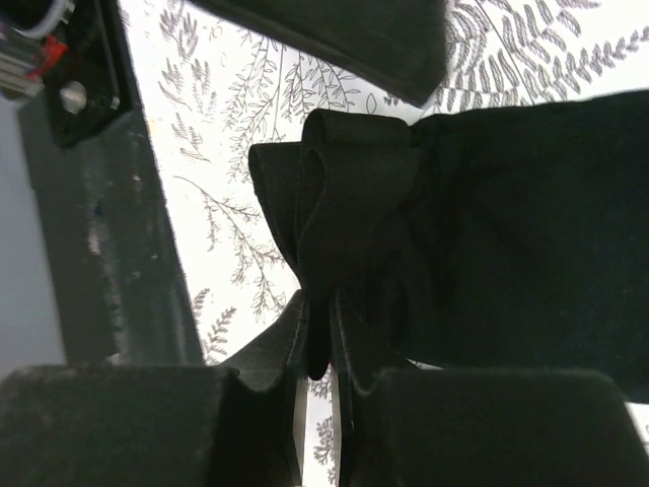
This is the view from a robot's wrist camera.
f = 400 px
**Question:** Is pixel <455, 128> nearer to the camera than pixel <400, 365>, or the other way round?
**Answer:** Pixel <400, 365>.

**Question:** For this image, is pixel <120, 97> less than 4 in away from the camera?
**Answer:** No.

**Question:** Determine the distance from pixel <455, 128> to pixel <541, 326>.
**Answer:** ~3.1 in.

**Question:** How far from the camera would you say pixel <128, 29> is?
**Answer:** ~9.6 in.

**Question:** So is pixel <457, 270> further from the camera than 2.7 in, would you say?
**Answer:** Yes.

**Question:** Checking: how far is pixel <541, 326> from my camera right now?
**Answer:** ~5.4 in.

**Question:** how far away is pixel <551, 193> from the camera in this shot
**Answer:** ~5.4 in.

